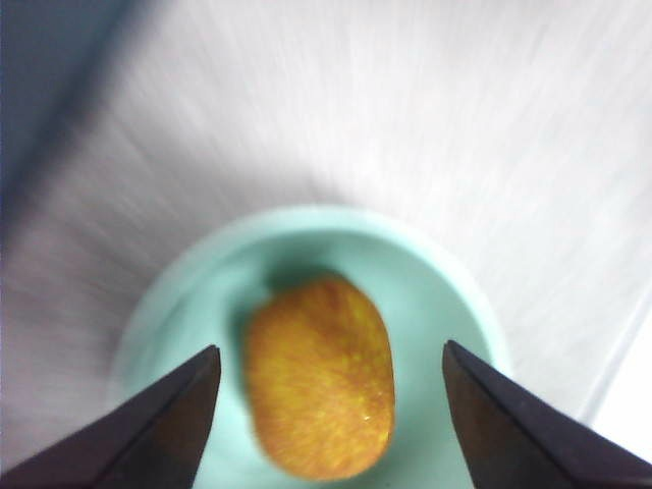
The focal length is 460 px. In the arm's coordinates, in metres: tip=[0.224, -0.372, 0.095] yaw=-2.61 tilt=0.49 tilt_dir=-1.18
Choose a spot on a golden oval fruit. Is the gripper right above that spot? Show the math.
Golden oval fruit: at (320, 378)
Where the gripper would land: (330, 345)
Error right in the picture ≈ -0.002 m
Error up in the picture ≈ -0.010 m
Picture right, in the arm's axes = (cos(yaw), sin(yaw)) = (cos(-2.61), sin(-2.61)) = (-0.862, -0.507)
Picture up, in the arm's axes = (-sin(yaw), cos(yaw)) = (0.507, -0.862)
Move = error right × picture right + error up × picture up = -0.002 × (-0.862, -0.507) + (-0.010) × (0.507, -0.862) = (-0.003, 0.010) m
Goal = tip + move = (0.224, -0.372) + (-0.003, 0.010) = (0.221, -0.362) m
Length of the move = √((-0.003)² + 0.010²) = 0.010 m
Lined up (within 0.02 m)? 0.010 < 0.02, so yes
